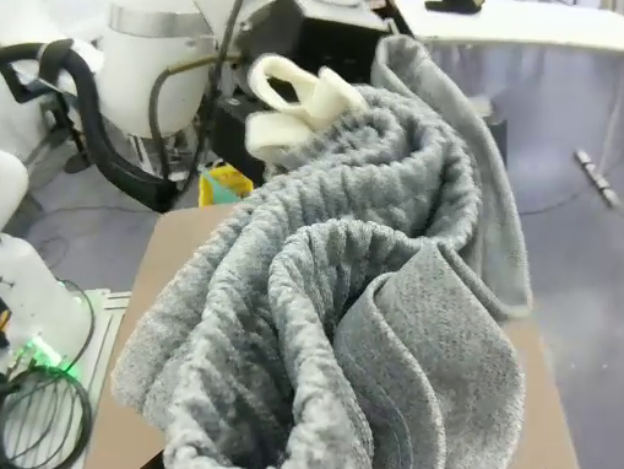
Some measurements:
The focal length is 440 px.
(1) how far apart the surface at (316, 429) and the surface at (254, 325)
Answer in m.
Solution: 0.03
(2) Please verify whether the lens is less than 1 m from the surface at (565, 84). Return a boolean.
Solution: False
(3) Checking: how far is the surface at (444, 50) from the surface at (608, 15), in m?
Solution: 1.92
(4) need distance the surface at (541, 194) to the surface at (440, 17)
Answer in m.
Solution: 0.99
